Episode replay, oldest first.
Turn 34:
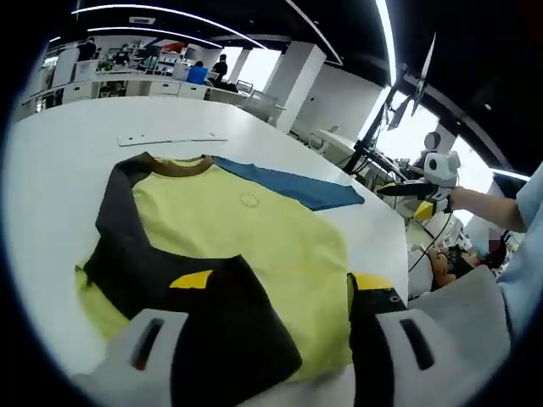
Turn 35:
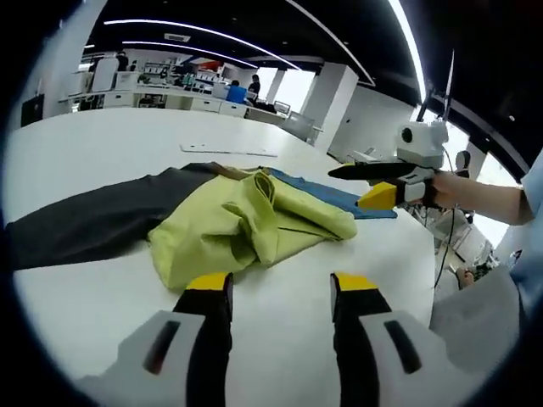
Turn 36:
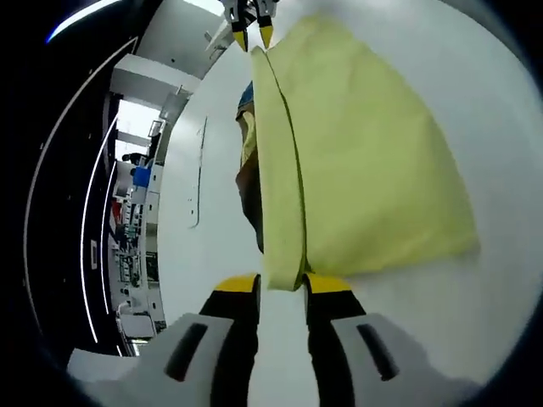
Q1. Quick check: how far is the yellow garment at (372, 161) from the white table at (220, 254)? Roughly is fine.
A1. Best guess: 0.2 m.

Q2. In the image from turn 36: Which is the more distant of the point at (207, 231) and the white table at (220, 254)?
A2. the point at (207, 231)

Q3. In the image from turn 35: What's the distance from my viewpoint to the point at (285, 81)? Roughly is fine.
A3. That's 5.4 m.

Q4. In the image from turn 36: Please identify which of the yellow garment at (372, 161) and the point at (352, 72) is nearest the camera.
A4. The yellow garment at (372, 161) is closer to the camera.

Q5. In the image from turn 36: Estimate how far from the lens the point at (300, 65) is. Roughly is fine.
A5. Approximately 0.2 m.

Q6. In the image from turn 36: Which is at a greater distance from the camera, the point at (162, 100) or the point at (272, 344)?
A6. That would be the point at (162, 100).

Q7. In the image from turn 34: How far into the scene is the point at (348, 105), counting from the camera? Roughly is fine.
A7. About 4.1 m.

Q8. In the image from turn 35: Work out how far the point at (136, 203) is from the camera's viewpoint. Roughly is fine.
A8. Its depth is about 0.2 m.

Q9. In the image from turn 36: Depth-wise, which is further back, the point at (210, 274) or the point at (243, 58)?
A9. I think the point at (243, 58).

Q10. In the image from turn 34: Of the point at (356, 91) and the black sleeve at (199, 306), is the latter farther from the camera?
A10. no

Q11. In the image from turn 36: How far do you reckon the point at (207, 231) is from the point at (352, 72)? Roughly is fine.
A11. Best guess: 0.3 m.

